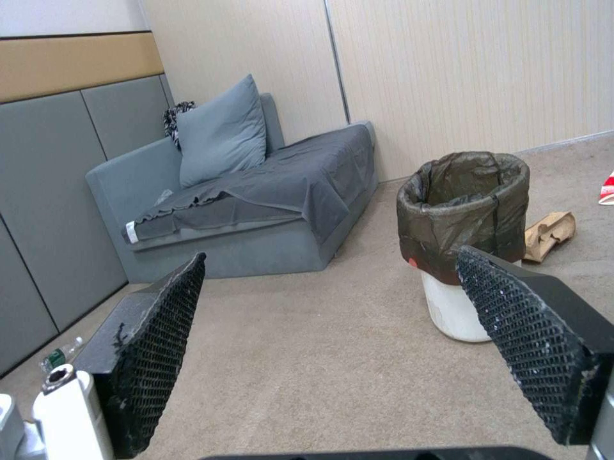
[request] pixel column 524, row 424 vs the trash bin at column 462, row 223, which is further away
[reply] Between pixel column 524, row 424 and the trash bin at column 462, row 223, the more distant from the lens is the trash bin at column 462, row 223.
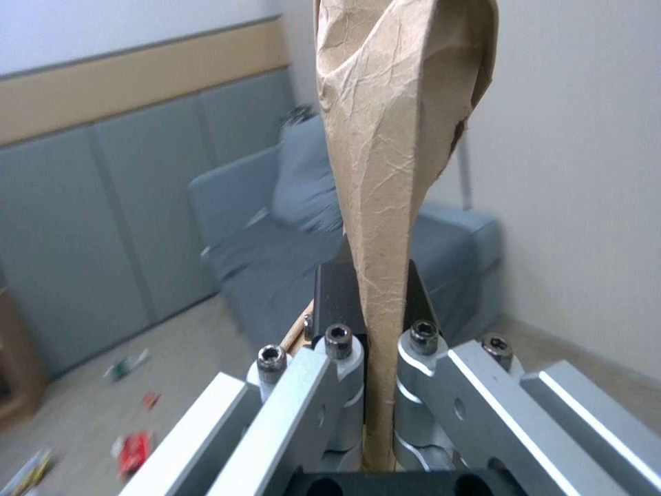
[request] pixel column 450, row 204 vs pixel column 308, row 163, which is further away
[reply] Between pixel column 450, row 204 and pixel column 308, row 163, the more distant from the lens is pixel column 308, row 163.
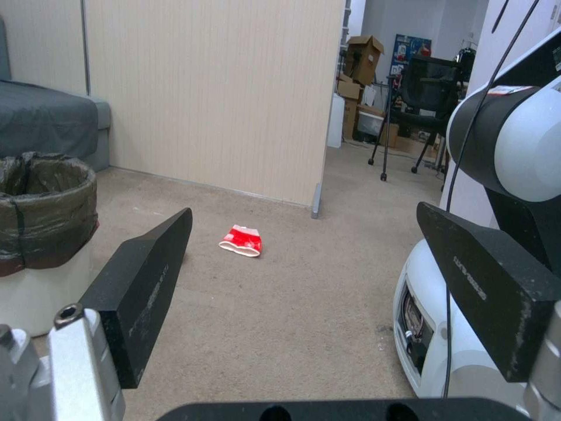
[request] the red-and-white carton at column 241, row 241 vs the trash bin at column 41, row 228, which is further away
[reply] Between the red-and-white carton at column 241, row 241 and the trash bin at column 41, row 228, the more distant from the lens is the red-and-white carton.
